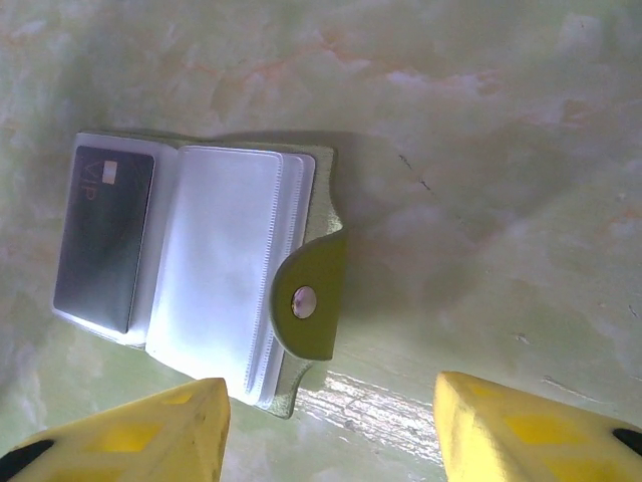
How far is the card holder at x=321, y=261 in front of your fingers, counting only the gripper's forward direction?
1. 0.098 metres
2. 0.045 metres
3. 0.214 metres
2
